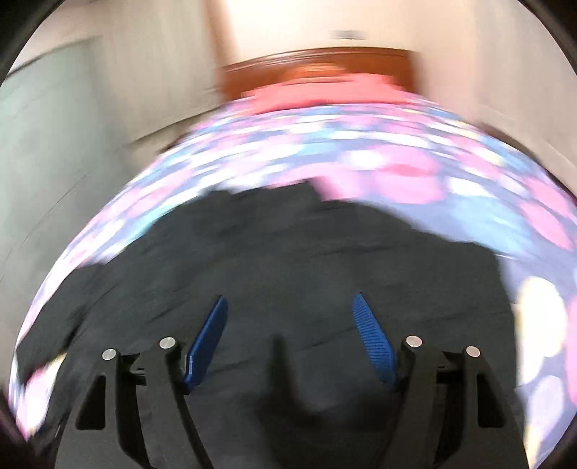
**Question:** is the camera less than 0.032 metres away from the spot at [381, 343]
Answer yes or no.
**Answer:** no

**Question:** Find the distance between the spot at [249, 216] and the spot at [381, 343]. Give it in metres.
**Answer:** around 0.249 metres

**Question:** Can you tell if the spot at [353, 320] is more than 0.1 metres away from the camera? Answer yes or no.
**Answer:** yes

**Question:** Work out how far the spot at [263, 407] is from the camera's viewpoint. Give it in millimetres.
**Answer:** around 130 millimetres

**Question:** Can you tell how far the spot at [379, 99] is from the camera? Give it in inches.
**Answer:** around 35.1 inches

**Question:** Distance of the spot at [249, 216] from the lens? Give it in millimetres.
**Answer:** around 294 millimetres

